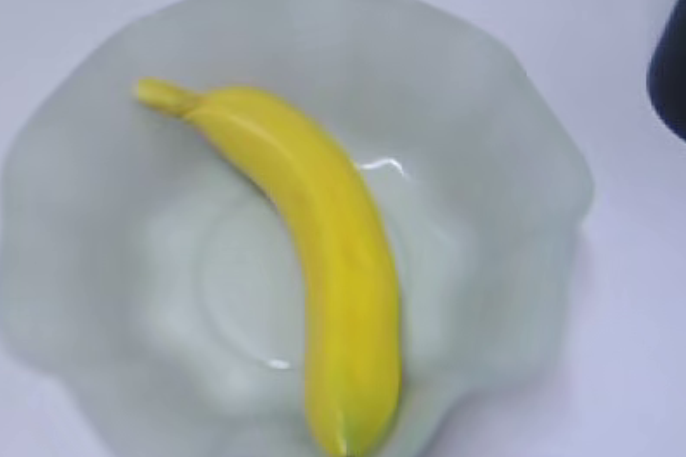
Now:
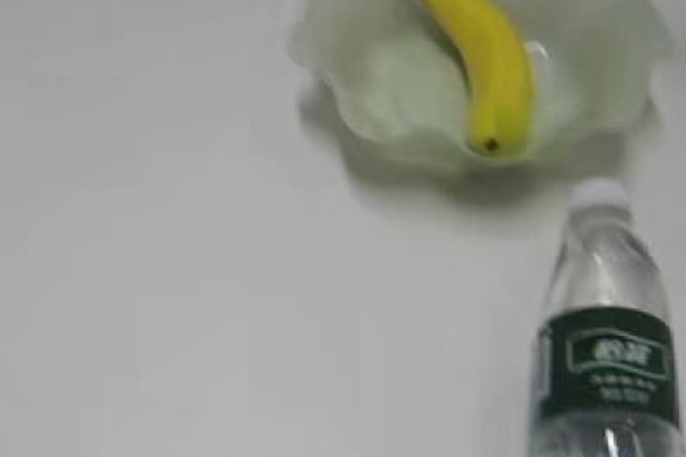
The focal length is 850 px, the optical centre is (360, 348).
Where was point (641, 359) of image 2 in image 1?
out of view
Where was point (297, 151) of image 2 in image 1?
[74, 442]
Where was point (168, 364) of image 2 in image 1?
out of view
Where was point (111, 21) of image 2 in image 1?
out of view
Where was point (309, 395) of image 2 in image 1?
out of view
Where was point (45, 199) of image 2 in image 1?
out of view
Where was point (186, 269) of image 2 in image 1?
out of view
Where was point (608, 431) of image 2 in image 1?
out of view
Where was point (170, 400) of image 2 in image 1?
out of view
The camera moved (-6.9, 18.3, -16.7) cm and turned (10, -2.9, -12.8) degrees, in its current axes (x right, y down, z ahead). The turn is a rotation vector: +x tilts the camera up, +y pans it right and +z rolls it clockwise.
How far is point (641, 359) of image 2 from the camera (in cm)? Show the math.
In image 1: out of view, so can't triangulate
Estimated depth ≈ 34.3 cm
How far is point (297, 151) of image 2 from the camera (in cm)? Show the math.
In image 1: (74, 442)
Lens distortion: small
Without the rotation = (74, 442) rotated by (-10, 2.9, 12.8) degrees = (83, 530)
Parallax in y = 530 - 151 = 379 px
Pixels from centre = 530 - 348 = 182 px
Depth = (focal length * move down - pixels from centre * move ahead) / parallax = (850 * 18.3 - 182 * (-16.7)) / 379 = (15555 - (-3039.4)) / 379 = 18594.4 / 379 = 49.1 cm
